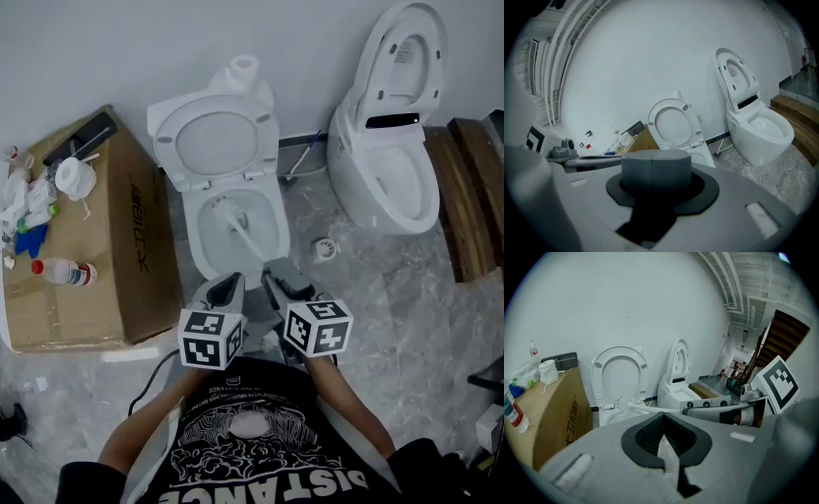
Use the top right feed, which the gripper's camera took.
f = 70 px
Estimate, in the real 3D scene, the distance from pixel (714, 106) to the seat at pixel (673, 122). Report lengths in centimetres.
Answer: ~53.3 centimetres
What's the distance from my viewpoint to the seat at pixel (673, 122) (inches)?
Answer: ~20.3 inches
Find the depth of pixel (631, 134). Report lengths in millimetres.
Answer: ~749 millimetres
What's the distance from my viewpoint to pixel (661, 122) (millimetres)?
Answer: ~531 millimetres
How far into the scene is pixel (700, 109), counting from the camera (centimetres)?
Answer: ~72.3 centimetres
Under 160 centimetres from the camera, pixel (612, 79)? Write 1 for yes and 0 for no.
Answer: 1
